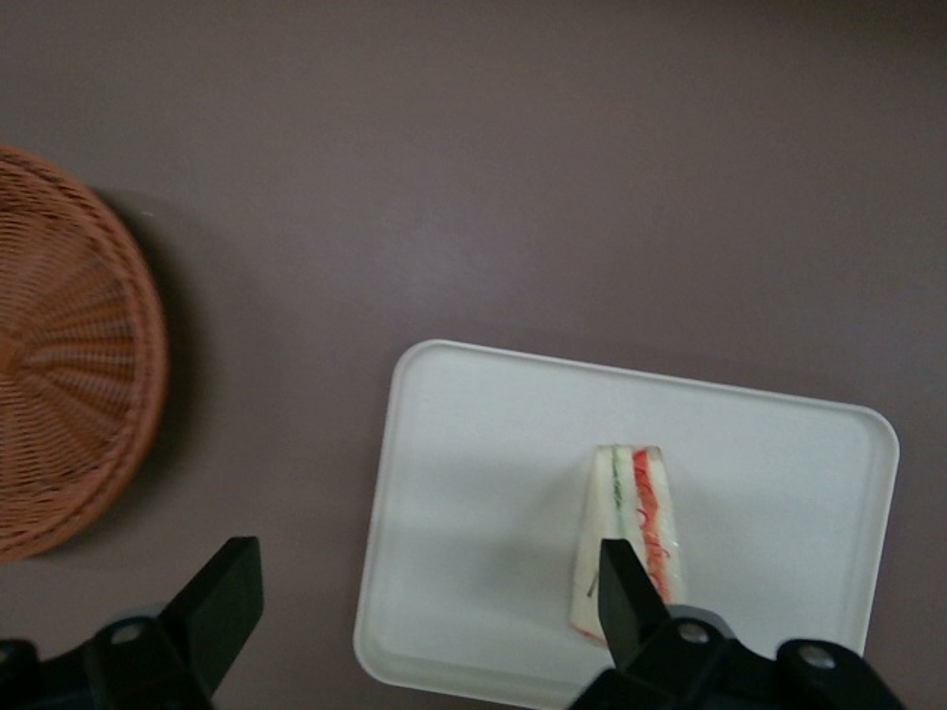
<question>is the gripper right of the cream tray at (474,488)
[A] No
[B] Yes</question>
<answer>A</answer>
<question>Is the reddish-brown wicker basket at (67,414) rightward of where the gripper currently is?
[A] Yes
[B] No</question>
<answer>B</answer>
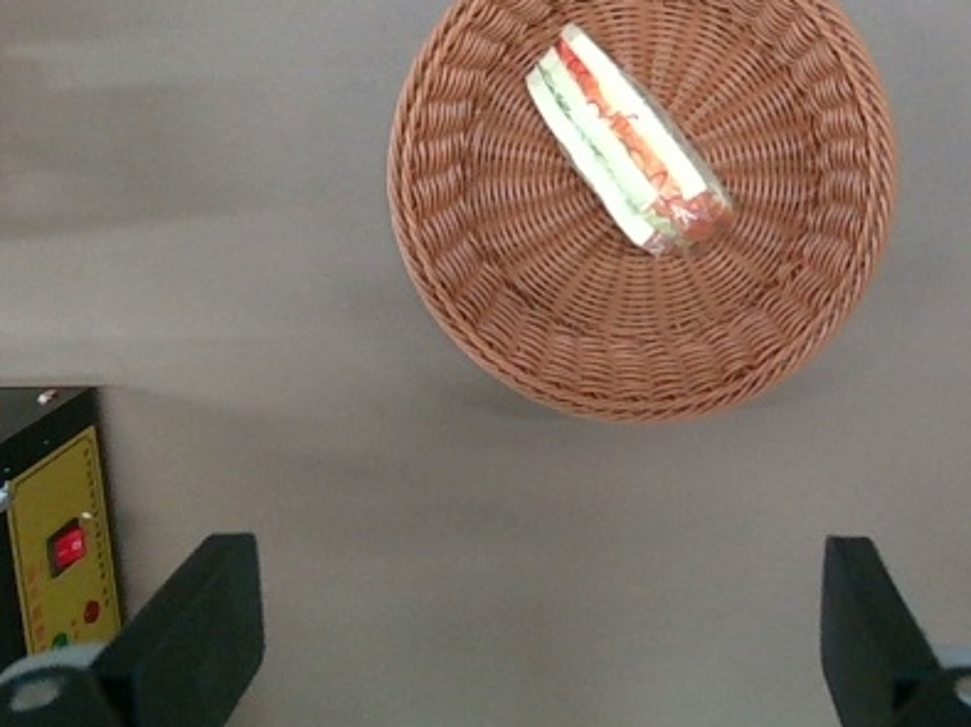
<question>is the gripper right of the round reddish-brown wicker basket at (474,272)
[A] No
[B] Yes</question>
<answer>B</answer>
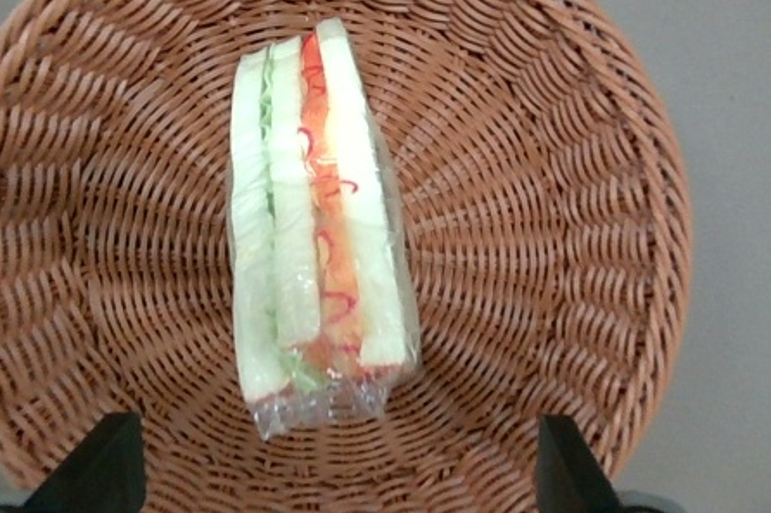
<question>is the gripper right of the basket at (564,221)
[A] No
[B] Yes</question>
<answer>A</answer>
